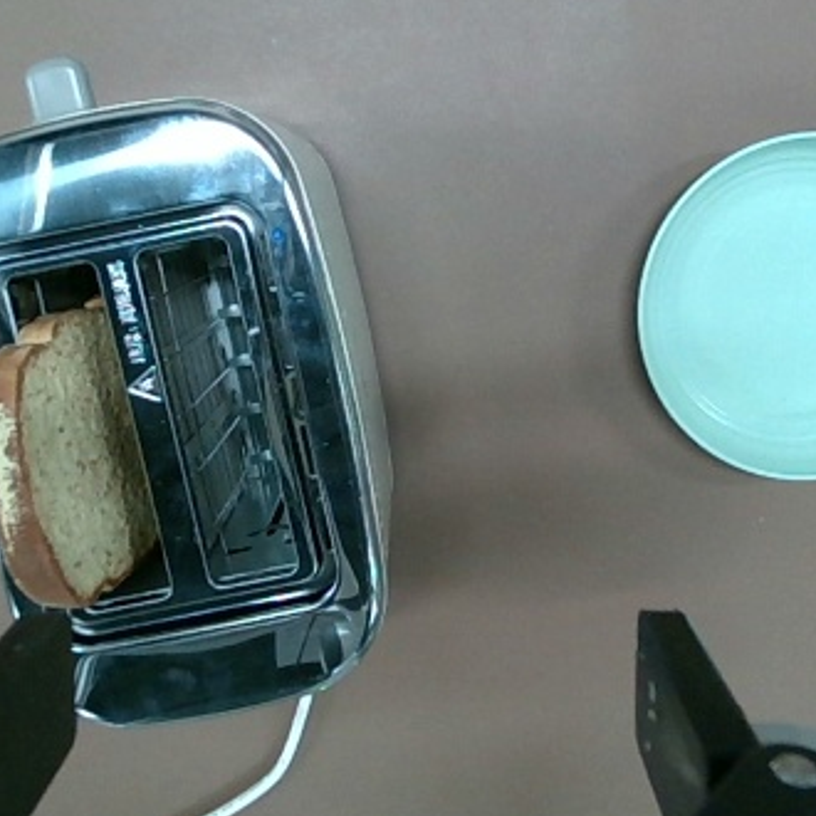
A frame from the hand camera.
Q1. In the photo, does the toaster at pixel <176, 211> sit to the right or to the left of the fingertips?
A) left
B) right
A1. A) left

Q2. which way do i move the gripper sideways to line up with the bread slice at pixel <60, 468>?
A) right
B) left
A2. B) left

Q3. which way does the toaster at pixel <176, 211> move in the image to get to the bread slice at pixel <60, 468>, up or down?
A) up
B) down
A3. B) down

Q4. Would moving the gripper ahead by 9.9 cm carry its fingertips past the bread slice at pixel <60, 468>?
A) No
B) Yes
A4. A) No

